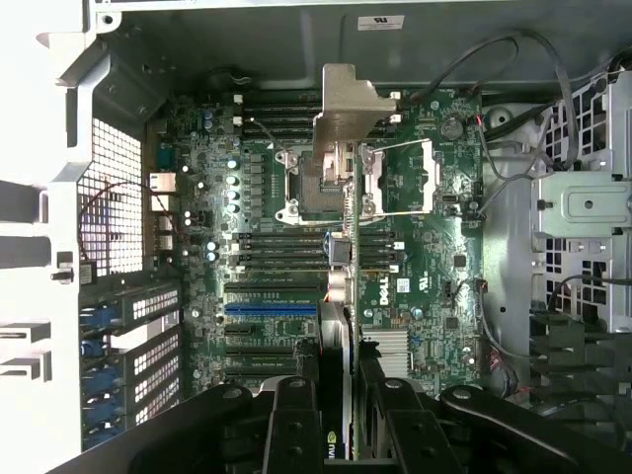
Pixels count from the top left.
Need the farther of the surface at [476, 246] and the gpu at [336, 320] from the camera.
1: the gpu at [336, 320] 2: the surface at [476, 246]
2
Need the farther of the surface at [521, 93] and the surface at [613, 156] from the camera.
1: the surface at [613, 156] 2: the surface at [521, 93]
2
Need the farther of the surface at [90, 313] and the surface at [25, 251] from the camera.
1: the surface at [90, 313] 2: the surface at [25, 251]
2
